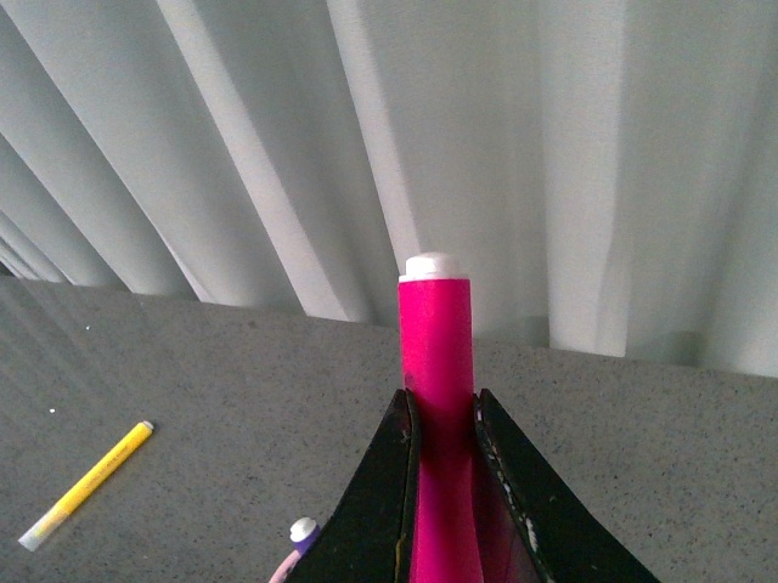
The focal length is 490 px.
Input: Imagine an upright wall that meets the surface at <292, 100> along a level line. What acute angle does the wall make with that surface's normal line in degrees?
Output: 89 deg
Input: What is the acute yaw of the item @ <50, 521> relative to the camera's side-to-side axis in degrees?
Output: 56 deg
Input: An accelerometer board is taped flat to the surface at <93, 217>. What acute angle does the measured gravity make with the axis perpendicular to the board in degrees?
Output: 86 deg
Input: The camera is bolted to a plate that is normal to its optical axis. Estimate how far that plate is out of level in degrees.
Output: 52 deg
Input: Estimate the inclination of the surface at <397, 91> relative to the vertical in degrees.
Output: 3 deg
